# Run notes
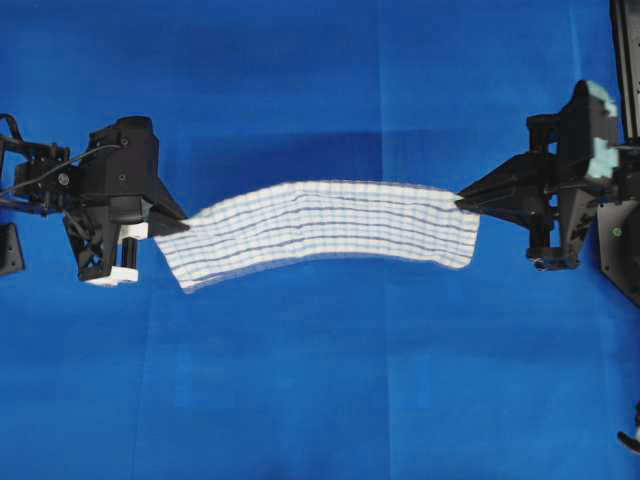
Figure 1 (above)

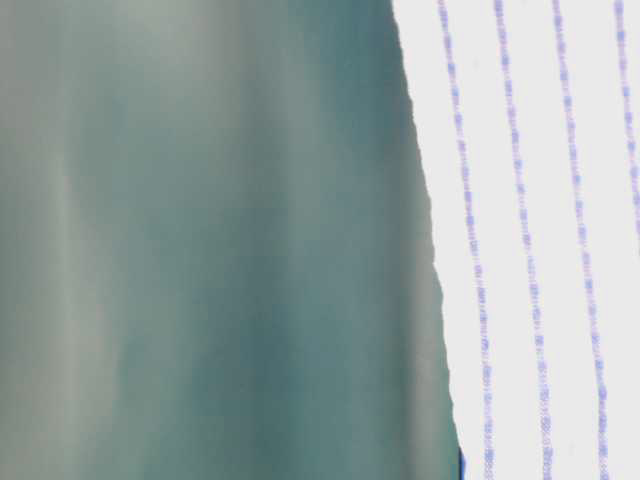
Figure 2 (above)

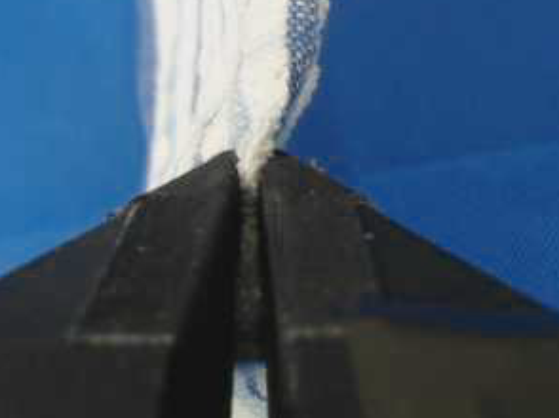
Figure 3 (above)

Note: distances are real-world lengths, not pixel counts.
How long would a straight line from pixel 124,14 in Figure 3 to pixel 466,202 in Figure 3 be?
0.108m

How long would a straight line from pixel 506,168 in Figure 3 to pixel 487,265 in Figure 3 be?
0.026m

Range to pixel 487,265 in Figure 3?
0.299m

